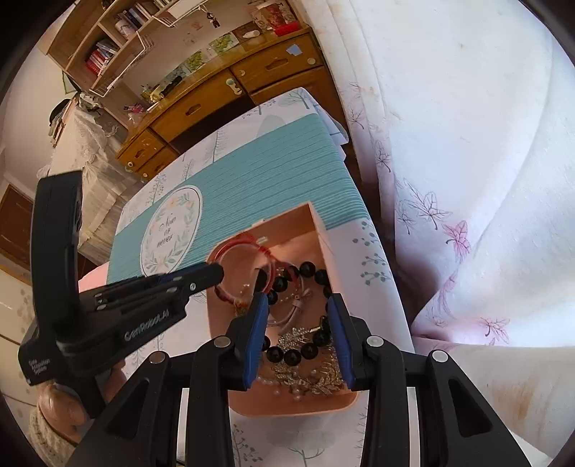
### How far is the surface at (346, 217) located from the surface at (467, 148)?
15.9 centimeters.

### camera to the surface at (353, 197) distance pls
24.2 centimeters.

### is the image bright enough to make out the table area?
Yes, it's well lit

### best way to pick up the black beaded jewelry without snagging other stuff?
Grip one bead, lift slowly

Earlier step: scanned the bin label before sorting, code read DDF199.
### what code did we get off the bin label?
The bin label code was DDF199.

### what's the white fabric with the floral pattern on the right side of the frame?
Looks like a curtain

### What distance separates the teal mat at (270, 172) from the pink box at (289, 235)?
12.4 centimeters.

